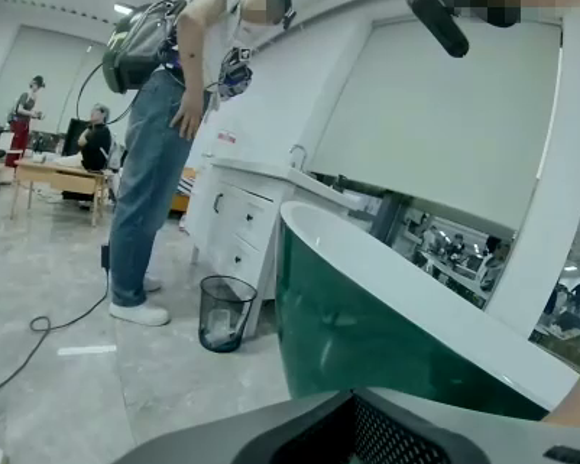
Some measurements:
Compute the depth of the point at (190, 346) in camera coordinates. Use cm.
84.7 centimetres
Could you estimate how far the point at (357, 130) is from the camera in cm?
147.4 centimetres
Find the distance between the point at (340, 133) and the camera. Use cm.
159.7 centimetres
